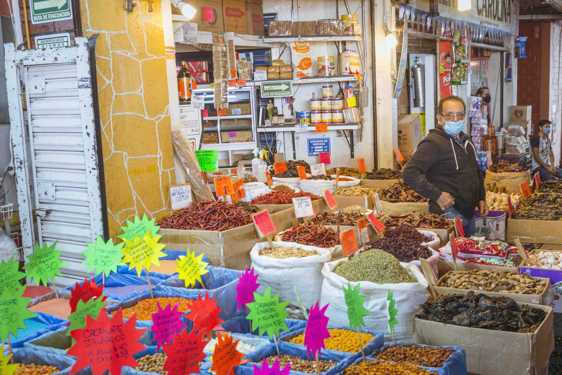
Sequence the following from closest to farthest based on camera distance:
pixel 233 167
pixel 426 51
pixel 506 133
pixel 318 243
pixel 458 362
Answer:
pixel 458 362
pixel 318 243
pixel 233 167
pixel 426 51
pixel 506 133

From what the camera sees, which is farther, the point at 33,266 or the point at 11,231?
the point at 11,231

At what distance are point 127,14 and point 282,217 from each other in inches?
78.3

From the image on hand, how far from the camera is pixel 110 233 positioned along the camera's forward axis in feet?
15.1

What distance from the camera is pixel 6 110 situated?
468cm

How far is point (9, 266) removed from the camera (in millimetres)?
2807

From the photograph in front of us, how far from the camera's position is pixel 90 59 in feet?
13.8

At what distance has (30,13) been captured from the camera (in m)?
4.57

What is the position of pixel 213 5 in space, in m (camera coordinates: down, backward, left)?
(-2.22, -7.60, 0.81)

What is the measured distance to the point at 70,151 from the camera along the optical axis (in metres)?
4.43

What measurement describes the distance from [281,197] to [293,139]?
2901 millimetres

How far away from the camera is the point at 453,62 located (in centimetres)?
1043

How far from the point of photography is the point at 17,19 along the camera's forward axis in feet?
15.1

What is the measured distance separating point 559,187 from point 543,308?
501 centimetres

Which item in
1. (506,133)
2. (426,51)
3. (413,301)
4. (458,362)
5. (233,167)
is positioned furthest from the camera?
(506,133)

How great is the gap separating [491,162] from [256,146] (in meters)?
4.30

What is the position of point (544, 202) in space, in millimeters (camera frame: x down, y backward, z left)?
(165, -6430, -2875)

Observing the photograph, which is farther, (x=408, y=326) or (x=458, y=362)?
(x=408, y=326)

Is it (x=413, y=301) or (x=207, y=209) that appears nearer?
(x=413, y=301)

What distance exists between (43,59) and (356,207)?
279 centimetres

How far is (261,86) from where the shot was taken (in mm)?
8039

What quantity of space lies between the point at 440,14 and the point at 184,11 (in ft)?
19.3

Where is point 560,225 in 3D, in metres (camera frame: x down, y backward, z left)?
(0.35, -5.56, -2.65)
